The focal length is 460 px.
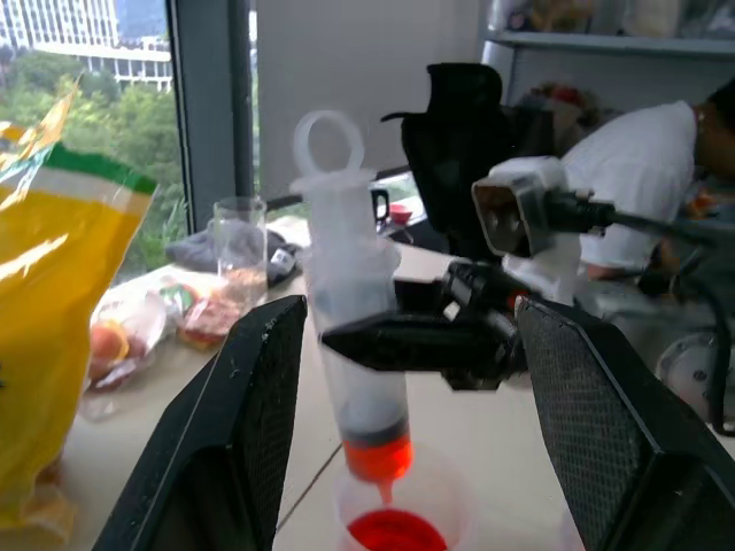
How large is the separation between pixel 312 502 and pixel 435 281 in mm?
195

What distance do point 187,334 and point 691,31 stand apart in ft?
4.767

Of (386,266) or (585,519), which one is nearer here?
(585,519)

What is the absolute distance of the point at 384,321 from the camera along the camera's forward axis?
189mm

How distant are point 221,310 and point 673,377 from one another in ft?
1.359

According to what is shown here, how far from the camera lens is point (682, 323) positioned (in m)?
0.232

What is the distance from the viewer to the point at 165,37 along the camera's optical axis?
3.231 feet

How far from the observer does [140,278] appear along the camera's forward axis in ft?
1.936

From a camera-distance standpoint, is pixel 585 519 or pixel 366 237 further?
pixel 366 237

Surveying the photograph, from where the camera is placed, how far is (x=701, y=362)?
0.227 m

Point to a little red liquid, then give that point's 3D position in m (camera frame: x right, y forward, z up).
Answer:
(376, 456), at (0.005, 0.223, -0.088)

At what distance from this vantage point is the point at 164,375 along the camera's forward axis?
43.3 cm

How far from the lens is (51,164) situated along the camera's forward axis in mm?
310

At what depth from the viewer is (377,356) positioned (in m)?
0.189

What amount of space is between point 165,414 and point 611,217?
0.185m

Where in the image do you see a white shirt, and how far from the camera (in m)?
(643, 172), 0.859 m

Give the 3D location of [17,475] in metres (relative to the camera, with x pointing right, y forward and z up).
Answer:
(-0.207, 0.267, -0.118)

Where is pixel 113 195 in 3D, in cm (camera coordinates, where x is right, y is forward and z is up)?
(-18.1, 32.2, 5.9)

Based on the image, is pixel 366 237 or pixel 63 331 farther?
pixel 63 331
